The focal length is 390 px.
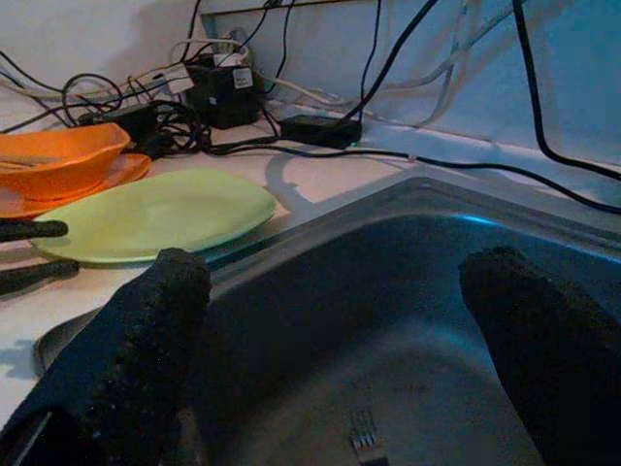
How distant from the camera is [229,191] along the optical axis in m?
0.458

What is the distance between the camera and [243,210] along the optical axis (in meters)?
0.411

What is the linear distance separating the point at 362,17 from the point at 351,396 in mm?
484

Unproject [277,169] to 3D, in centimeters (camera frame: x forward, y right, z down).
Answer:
(55.0, -4.8, -8.4)

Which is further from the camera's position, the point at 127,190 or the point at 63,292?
the point at 127,190

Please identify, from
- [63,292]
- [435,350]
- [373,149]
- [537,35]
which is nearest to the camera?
[63,292]

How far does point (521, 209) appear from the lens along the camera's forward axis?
0.395m

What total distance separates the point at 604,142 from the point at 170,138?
58.5 cm

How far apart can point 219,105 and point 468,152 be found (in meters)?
0.464

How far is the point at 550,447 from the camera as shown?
71 millimetres

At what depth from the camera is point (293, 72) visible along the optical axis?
69.8 centimetres

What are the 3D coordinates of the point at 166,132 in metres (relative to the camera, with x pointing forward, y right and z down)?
(0.644, -0.243, -0.160)

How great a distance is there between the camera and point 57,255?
0.352 meters

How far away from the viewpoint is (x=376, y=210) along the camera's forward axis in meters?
0.425

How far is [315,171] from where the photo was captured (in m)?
0.534

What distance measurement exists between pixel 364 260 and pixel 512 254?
32.4 centimetres

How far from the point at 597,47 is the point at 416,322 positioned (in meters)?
0.324

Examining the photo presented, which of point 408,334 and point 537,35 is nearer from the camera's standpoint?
point 537,35

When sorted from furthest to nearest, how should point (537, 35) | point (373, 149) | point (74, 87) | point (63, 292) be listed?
point (74, 87)
point (373, 149)
point (537, 35)
point (63, 292)

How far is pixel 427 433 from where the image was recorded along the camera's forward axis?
0.380 metres

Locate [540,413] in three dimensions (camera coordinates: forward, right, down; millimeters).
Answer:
(73, 43, 35)

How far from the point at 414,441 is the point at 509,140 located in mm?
348
